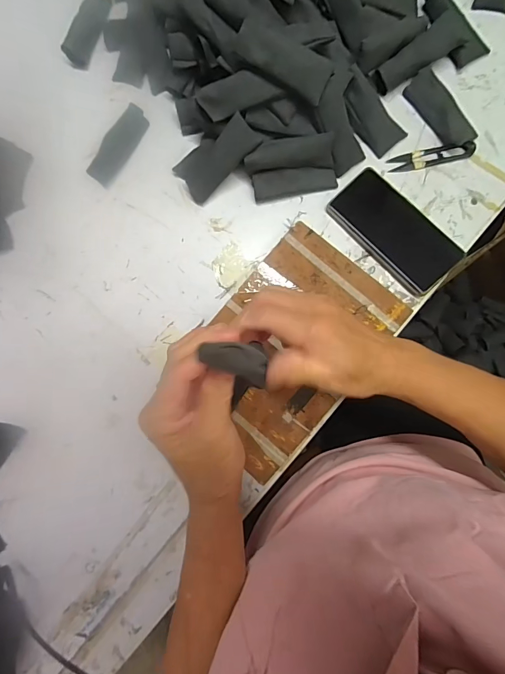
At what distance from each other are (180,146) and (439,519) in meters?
0.51

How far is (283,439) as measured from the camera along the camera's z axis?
0.45 m

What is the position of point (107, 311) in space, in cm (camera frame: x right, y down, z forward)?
(-19.0, -3.3, 49.9)

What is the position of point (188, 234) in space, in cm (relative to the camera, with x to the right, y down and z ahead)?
(-8.4, -13.4, 49.8)

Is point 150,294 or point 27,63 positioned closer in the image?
point 150,294

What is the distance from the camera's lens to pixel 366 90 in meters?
0.45

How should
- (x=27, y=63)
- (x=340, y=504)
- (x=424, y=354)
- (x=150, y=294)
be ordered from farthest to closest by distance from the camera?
(x=27, y=63)
(x=150, y=294)
(x=340, y=504)
(x=424, y=354)

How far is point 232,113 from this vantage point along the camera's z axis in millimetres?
429

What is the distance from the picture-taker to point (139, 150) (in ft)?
1.67

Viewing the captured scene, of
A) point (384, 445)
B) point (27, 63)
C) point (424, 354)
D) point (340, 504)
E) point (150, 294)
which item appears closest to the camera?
point (424, 354)

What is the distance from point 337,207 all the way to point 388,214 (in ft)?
0.21

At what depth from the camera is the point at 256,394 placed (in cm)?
45.6

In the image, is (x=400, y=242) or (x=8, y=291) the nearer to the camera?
(x=400, y=242)

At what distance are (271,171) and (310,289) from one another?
6.03 inches

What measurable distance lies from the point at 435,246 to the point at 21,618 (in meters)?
0.68

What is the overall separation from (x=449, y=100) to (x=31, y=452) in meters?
0.67

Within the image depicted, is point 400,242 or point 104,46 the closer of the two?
point 400,242

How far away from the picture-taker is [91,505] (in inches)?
18.65

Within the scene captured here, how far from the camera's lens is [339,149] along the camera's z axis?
45.4 cm

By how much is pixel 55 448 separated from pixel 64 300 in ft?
0.63

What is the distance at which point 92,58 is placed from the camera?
532mm

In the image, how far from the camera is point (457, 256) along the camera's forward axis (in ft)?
1.46

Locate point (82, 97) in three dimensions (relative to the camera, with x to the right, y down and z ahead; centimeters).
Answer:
(-23.8, -33.6, 53.5)
